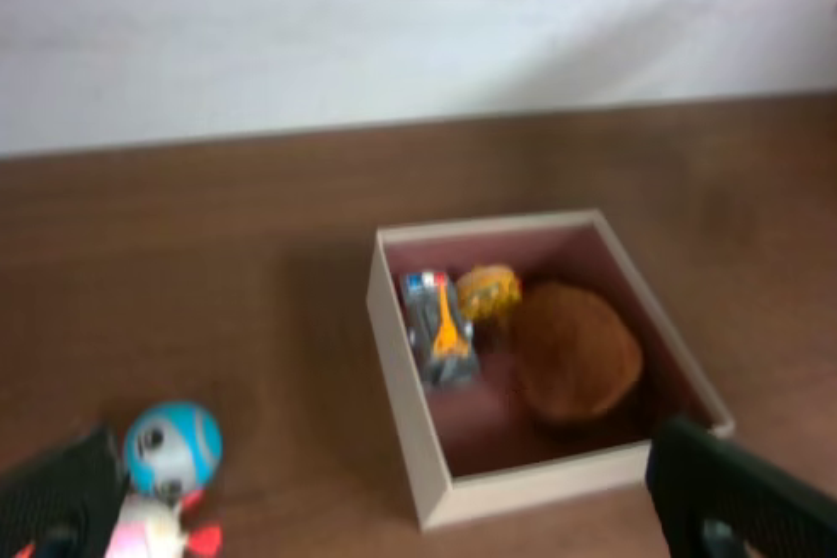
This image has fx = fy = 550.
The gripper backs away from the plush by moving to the left.
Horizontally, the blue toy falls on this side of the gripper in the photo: left
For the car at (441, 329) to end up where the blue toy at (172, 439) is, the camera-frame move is 16.7 cm to the left, 5.9 cm down and 5.6 cm back.
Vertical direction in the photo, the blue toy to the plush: up.
